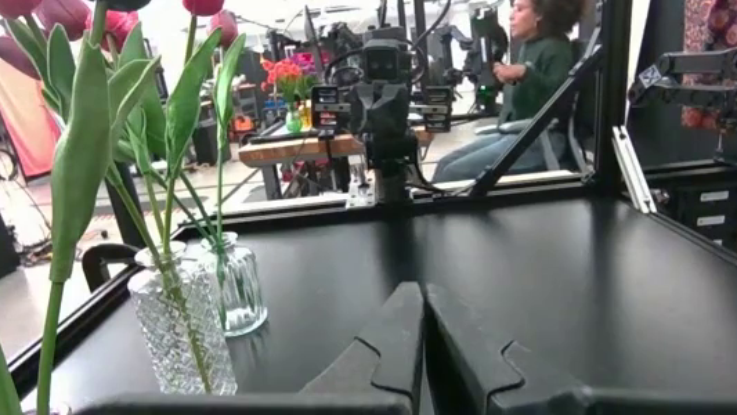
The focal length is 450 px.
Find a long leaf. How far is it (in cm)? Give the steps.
Pixel: (183, 105)
Edge pixels: (167, 169), (200, 47)
Size in pixels = √((200 - 167)² + (169 - 47)²) = 126 px
True size ≈ 8.3 cm
Depth = focal length × true size / size in pixels = 450 × 8.3 / 126 = 29.6 cm
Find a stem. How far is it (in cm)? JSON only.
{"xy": [57, 287], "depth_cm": 17.3}
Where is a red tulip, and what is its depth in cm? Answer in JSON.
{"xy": [11, 4], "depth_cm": 21.7}
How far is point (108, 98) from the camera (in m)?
0.171
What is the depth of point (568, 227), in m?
0.626
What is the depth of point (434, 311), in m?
0.088
